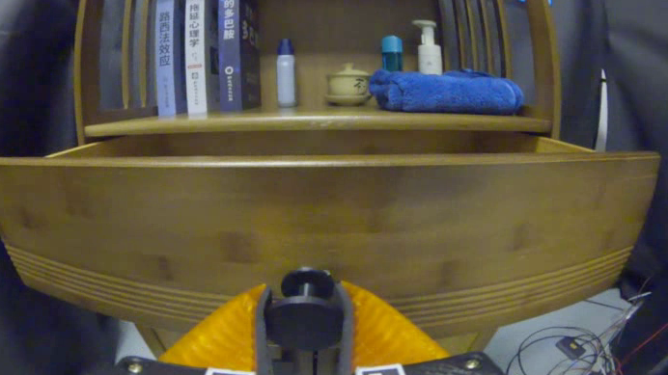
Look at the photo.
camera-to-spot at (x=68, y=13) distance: 42.3 cm
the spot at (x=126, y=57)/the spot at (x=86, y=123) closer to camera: the spot at (x=86, y=123)
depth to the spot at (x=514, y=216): 14.9 cm
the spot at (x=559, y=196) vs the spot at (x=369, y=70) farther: the spot at (x=369, y=70)
